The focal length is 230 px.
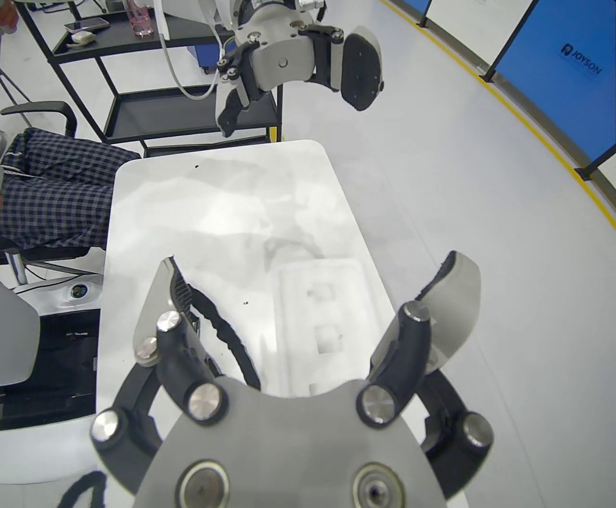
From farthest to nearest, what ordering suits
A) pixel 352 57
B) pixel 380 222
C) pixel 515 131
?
pixel 515 131, pixel 380 222, pixel 352 57

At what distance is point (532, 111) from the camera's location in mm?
1909

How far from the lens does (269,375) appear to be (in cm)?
42.8

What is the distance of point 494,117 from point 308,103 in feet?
5.488

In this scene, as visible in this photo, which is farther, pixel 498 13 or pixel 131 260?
pixel 498 13

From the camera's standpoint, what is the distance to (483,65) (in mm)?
2167

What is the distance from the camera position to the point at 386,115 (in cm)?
174.0

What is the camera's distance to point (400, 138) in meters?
1.628

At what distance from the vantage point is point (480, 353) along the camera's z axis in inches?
40.62

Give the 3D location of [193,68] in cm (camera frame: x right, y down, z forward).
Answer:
(-89.3, -146.9, 185.4)

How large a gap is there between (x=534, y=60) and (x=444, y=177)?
5.366ft

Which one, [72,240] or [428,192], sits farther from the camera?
[428,192]

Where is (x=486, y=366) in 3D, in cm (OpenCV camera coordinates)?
(87.4, 58.0, 100.5)

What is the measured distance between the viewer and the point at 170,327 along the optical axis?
0.262 ft

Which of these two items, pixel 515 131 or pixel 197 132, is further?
pixel 515 131

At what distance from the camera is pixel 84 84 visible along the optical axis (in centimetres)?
170.4

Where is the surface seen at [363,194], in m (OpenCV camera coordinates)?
(0.378, -0.297, 1.375)

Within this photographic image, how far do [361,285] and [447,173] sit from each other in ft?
4.797

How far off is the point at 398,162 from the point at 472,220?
0.593 meters

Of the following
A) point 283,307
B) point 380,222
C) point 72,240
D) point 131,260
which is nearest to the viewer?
point 283,307

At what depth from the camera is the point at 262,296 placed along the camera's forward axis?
0.496m

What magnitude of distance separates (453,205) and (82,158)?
1.798 metres

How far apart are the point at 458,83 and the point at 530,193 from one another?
134.7 centimetres
